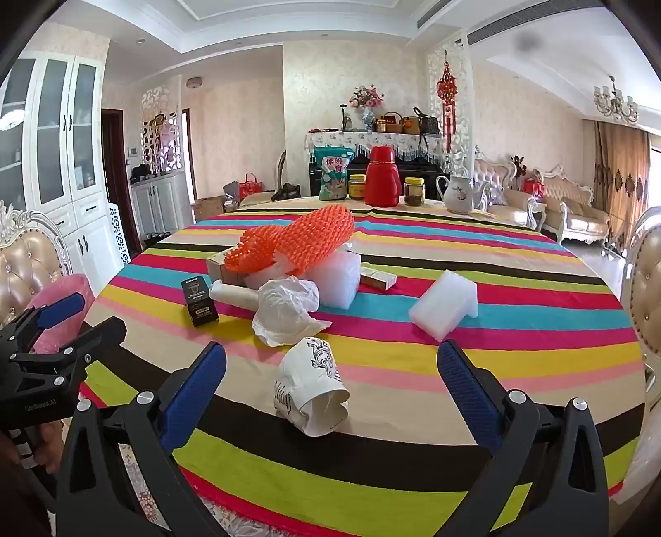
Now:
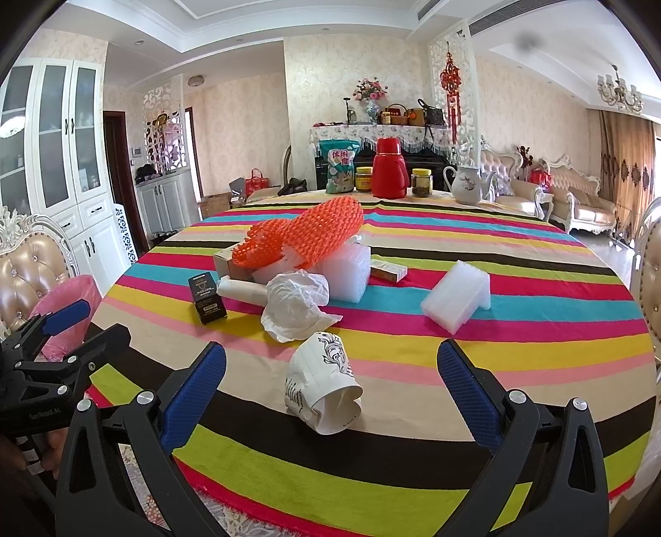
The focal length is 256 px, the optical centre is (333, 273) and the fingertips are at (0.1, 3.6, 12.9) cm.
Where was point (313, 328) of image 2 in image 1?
[303, 333]
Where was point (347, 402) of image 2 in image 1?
[334, 405]
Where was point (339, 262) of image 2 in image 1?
[330, 270]
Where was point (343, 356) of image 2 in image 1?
[331, 361]
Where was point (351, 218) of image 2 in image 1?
[342, 227]
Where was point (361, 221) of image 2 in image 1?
[352, 229]
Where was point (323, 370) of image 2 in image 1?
[311, 374]
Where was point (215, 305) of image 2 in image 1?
[207, 308]
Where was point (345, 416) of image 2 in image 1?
[333, 419]
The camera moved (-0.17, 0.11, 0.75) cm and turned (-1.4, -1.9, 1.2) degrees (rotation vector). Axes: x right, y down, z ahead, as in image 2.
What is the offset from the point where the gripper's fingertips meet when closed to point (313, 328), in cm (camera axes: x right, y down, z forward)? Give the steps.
Match in image 1: (303, 333)
Lens distortion: small
Corrected for the turn = (303, 333) rotated by (1.4, 1.9, -1.2) degrees = (313, 327)
Disparity in y = 327 - 328 = -1 px, too small to triangulate
Depth by eye ≈ 28.9 cm
Right of the camera ≈ -2.2 cm
Down from the camera ≈ 6.4 cm
Offset = (right, down, depth) - fingertips = (-2.2, 6.4, 28.9) - (0.1, 3.6, 12.9) = (-2.3, 2.8, 16.0) cm
Between the fingers? no
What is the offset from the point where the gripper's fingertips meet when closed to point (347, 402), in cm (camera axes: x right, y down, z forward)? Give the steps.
Match in image 1: (334, 405)
Lens distortion: small
Corrected for the turn = (334, 405) rotated by (1.4, 1.9, -1.2) degrees = (345, 397)
Disparity in y = 397 - 402 = -5 px, too small to triangulate
Depth by eye ≈ 18.0 cm
Right of the camera ≈ 1.1 cm
Down from the camera ≈ 10.0 cm
Offset = (right, down, depth) - fingertips = (1.1, 10.0, 18.0) - (0.1, 3.6, 12.9) = (1.0, 6.4, 5.1) cm
Between the fingers? no
